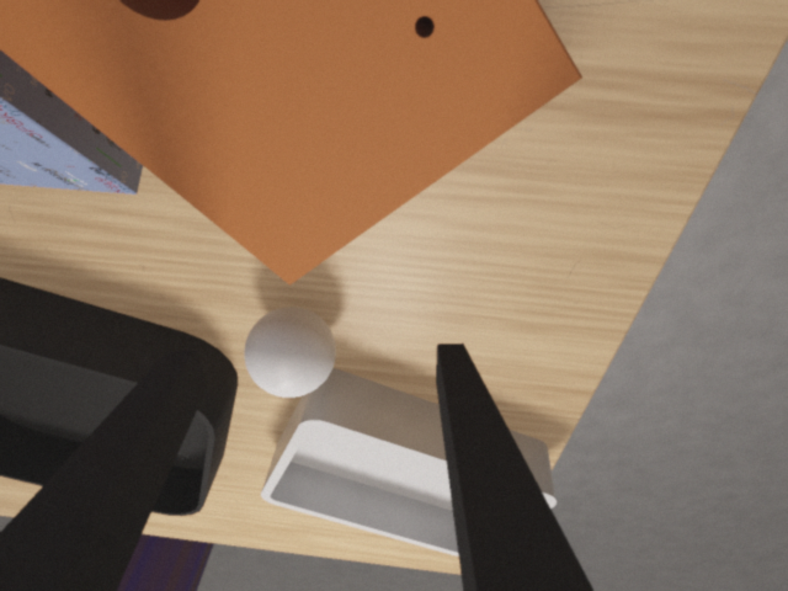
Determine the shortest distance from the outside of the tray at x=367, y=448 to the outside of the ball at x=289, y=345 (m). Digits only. 0.017
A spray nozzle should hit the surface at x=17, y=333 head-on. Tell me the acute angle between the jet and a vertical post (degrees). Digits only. 90
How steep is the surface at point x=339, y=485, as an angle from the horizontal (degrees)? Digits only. 90
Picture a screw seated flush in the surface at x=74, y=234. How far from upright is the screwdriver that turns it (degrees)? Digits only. 0
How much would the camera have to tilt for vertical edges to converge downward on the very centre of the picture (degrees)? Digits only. 42
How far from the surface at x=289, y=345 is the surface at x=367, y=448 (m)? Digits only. 0.132
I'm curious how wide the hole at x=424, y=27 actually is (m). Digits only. 0.004
